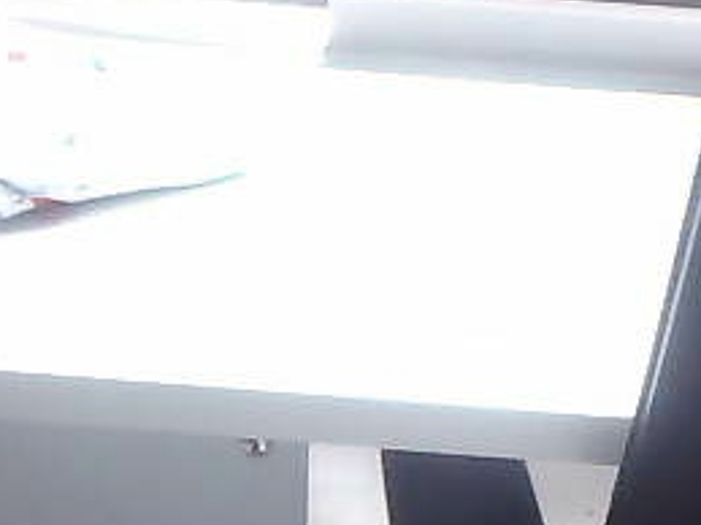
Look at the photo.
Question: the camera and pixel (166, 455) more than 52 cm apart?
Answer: Yes

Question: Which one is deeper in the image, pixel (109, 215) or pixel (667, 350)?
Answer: pixel (109, 215)

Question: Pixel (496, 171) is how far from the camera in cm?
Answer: 85.5

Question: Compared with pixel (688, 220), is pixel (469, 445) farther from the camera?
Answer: Yes

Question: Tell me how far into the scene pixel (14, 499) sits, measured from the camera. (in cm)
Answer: 88.7

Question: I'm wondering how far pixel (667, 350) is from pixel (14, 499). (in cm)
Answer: 59.9

